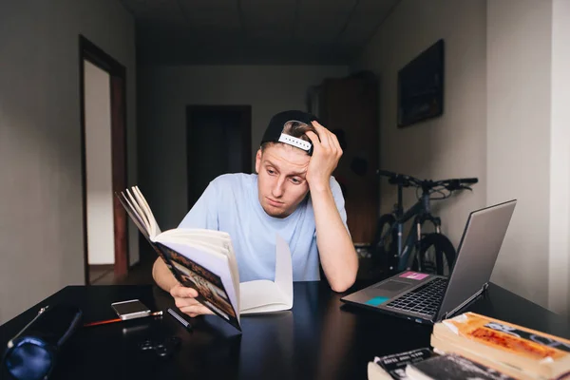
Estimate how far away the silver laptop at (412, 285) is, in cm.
88.8
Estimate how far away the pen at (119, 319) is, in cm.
84.7
